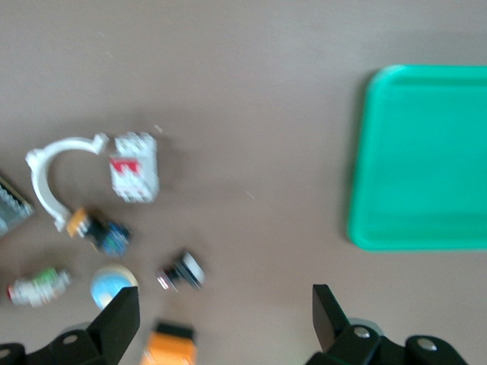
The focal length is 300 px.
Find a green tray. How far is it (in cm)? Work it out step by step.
Position in the image: (420, 193)
Edge pixels: (417, 65), (417, 249)
Apparent size = 249 - 65 = 184 px
Physical size ≈ 26.8 cm
Depth = focal length × physical size / apparent size = 300 × 26.8 / 184 = 43.7 cm
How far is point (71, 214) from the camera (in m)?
0.430
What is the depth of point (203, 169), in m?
0.420
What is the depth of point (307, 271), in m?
0.484
